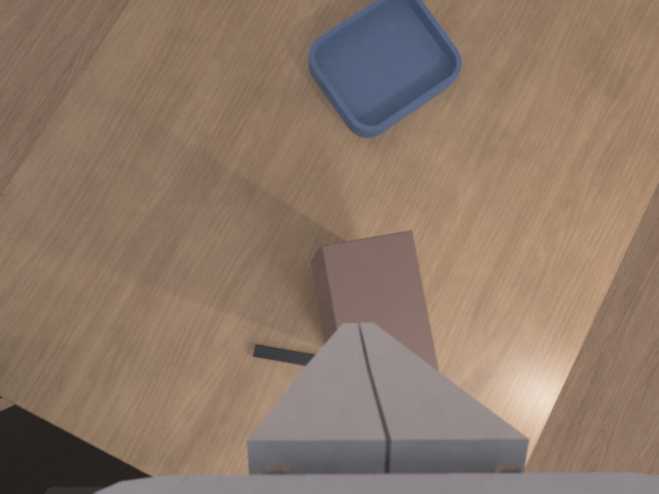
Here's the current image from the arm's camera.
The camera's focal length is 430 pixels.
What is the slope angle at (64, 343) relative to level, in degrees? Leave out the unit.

0

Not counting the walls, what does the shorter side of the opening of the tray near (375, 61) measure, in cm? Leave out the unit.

13.1

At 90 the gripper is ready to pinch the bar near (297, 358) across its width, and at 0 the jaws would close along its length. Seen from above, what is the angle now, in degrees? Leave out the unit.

11

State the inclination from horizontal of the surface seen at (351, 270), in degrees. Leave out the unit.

0

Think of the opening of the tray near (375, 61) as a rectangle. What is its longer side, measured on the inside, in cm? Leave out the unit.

16.1

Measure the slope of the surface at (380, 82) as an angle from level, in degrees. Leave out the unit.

0

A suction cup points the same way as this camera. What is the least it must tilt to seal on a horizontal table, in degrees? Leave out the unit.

6

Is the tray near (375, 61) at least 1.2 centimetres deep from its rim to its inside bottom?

yes

